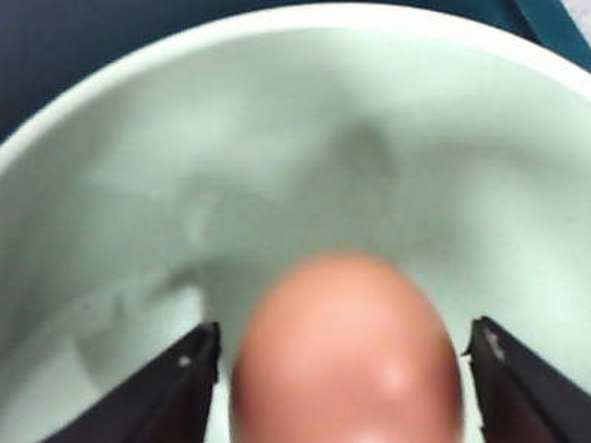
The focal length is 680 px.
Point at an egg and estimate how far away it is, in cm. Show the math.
Location: (347, 394)
Opposite edges: (231, 395), (460, 395)
Span in pixels = 460 − 231 = 229 px
True span ≈ 3.7 cm
Distance from the camera = focal length × true span / span in pixels = 680 × 3.7 / 229 = 11.0 cm
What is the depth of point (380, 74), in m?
0.115
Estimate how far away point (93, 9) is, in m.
0.150
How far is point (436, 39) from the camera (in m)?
0.103
